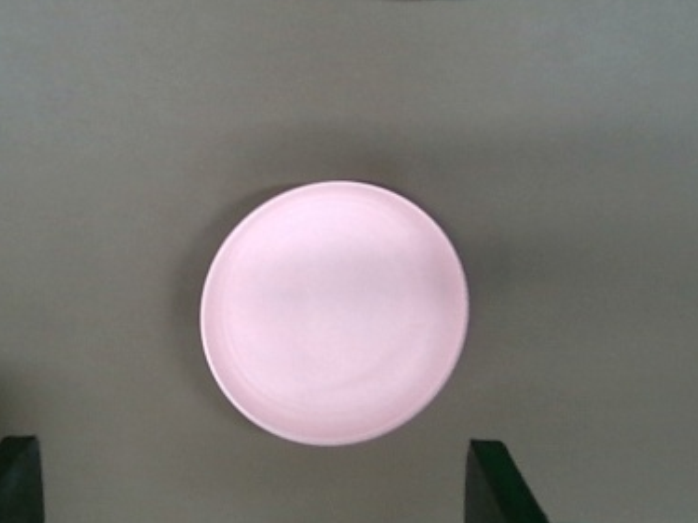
Looking down the gripper's axis, the fingertips are behind the pink plate at pixel (334, 309) by 38.8cm.
The arm's lateral step to align the jaws with the pink plate at pixel (334, 309) is 3.7cm right.
